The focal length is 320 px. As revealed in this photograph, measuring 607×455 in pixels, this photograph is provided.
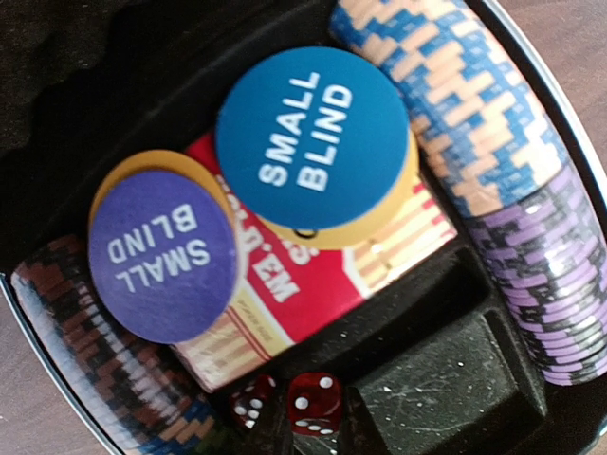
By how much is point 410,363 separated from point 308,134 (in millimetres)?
87

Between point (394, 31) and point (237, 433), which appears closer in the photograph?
point (394, 31)

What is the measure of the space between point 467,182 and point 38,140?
123 millimetres

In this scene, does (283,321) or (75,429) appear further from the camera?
(75,429)

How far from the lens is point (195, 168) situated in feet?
0.255

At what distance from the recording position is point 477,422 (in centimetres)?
10.9

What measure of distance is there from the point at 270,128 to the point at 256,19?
30 millimetres

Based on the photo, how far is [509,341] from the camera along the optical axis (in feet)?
0.308

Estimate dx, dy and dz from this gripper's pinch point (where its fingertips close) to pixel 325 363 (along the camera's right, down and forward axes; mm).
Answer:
(4, -7, 16)

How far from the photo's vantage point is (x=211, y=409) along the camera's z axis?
0.097 metres

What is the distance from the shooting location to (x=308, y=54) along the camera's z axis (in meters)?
0.074

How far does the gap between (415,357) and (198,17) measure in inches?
5.08

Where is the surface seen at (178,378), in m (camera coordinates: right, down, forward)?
(-0.043, 0.046, 0.091)

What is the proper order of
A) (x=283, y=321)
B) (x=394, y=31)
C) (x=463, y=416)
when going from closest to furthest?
1. (x=394, y=31)
2. (x=283, y=321)
3. (x=463, y=416)

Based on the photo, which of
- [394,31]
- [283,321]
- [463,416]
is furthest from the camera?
[463,416]

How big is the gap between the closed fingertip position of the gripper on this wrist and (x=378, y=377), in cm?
2.3

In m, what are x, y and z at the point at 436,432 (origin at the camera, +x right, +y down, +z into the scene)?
(0.053, 0.083, 0.110)

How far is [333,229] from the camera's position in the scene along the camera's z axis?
0.080m

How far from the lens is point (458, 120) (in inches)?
2.65

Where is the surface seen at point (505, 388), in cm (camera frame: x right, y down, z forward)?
(8.1, 6.4, 10.7)

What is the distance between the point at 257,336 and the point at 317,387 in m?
0.025

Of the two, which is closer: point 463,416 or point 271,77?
point 271,77

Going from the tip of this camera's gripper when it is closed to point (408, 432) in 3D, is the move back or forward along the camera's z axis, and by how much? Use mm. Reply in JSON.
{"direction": "forward", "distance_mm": 18}

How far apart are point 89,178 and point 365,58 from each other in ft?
0.275

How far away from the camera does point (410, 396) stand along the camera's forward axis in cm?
10.9

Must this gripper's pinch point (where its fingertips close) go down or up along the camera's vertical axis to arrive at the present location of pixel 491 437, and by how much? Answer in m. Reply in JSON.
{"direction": "down", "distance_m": 0.037}

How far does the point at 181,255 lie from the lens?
76 millimetres
